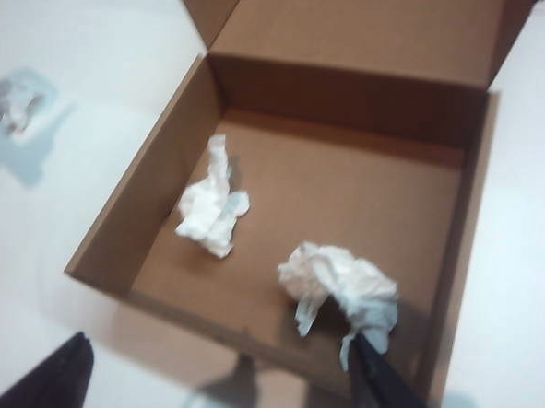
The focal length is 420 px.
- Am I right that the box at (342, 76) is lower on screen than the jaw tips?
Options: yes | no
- no
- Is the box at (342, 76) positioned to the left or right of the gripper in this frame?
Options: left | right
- right
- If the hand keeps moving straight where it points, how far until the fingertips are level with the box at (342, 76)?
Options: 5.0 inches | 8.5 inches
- 8.5 inches
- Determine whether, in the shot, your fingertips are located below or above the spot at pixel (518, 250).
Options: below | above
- below
